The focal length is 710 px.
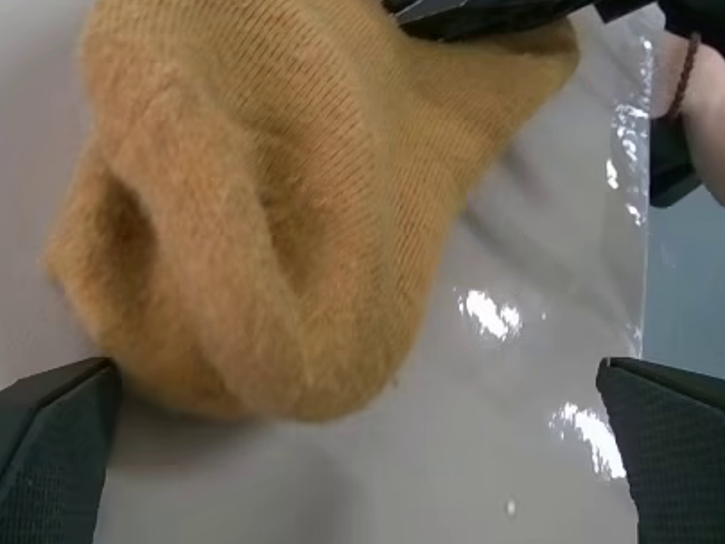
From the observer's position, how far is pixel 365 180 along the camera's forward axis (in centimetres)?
10.1

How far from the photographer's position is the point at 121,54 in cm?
8.4

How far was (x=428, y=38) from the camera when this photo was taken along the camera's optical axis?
0.176m

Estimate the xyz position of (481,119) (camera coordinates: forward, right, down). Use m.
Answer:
(0.165, 0.026, -0.034)

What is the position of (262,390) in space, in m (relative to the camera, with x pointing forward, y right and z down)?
(0.083, -0.012, 0.014)

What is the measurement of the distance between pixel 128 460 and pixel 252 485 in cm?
2.0

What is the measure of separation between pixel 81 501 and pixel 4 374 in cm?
2.1

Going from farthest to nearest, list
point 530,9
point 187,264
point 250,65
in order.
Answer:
point 530,9
point 250,65
point 187,264

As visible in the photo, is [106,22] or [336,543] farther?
[336,543]

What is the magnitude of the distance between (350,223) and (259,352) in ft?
0.081

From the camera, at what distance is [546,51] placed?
19.2 cm

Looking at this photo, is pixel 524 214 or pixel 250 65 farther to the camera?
pixel 524 214

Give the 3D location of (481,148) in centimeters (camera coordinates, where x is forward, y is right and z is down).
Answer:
(16.1, 2.6, -2.7)

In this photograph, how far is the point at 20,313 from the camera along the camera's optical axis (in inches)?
3.57

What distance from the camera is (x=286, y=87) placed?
0.346 feet

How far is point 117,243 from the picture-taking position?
3.64 inches

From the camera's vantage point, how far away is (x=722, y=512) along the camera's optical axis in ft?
0.246

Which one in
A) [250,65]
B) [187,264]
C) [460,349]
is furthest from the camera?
[460,349]

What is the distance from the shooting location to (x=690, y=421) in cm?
8.3

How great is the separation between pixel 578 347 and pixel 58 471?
138 millimetres

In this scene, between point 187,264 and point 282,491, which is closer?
point 187,264

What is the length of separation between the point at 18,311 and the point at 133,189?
24 millimetres

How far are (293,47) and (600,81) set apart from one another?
0.586ft
